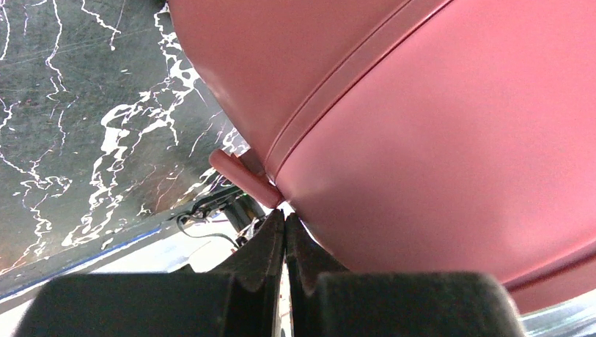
> Say which is nearer to the lens: the spot at (161, 28) or the spot at (353, 203).
The spot at (353, 203)
> Please report the distance between the lens and the spot at (473, 102).
Approx. 2.7 inches
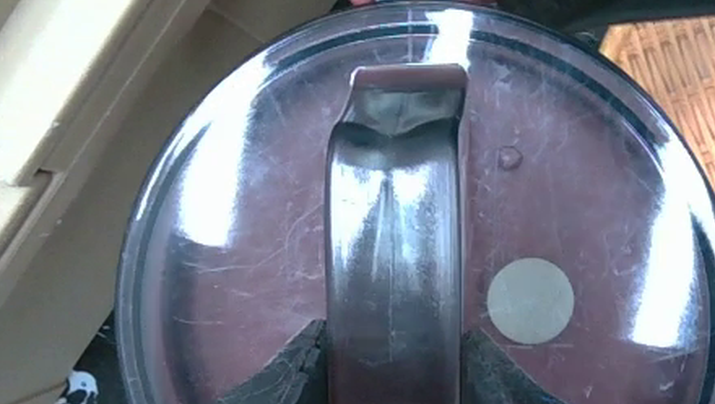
> Say which is nearer to the lens: the spot at (259, 33) or the spot at (148, 5).
The spot at (148, 5)
> Please report the distance between the lens and the spot at (60, 172).
Approx. 7.5 inches
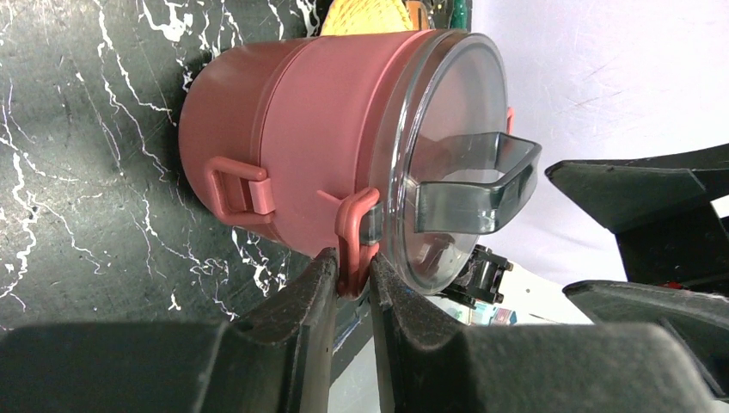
> Say which is nearer to the lens: the spot at (174, 255) or the spot at (74, 145).
The spot at (74, 145)
> Please report the distance between the lens and the spot at (359, 145).
Approx. 6.2 inches
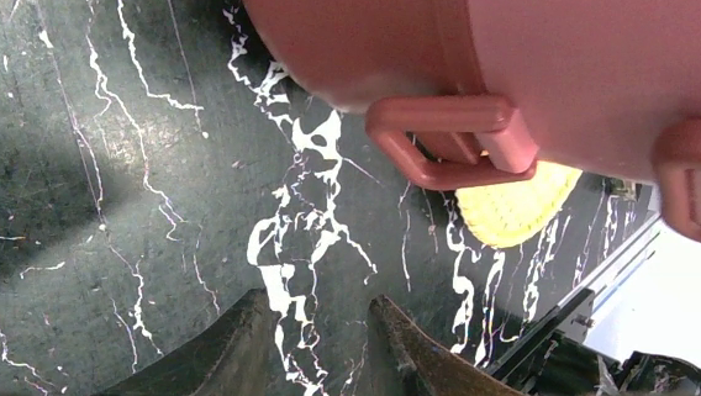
> Say which is nearer to the lens: the spot at (79, 160) or the spot at (210, 247).
The spot at (79, 160)
> Please report the distance between the lens and the spot at (647, 389).
Approx. 17.1 inches
